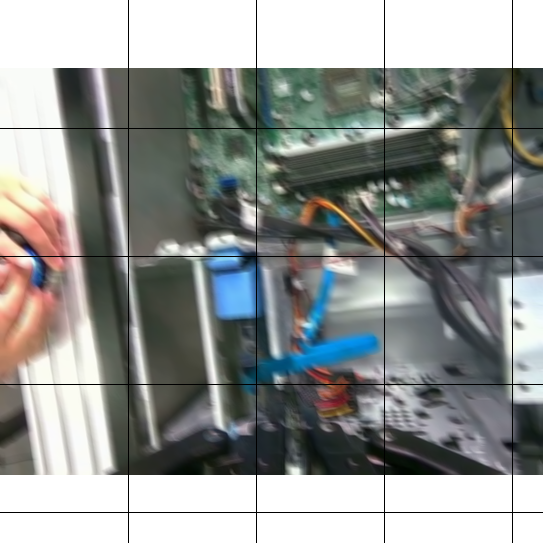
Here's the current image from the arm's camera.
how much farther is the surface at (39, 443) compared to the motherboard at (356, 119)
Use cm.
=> 14.0 cm
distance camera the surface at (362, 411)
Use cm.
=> 25.5 cm
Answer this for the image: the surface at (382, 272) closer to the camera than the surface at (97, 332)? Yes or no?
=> no
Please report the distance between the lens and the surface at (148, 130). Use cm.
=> 25.7 cm
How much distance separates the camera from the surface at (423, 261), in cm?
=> 24.2 cm
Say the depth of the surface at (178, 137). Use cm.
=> 31.7 cm
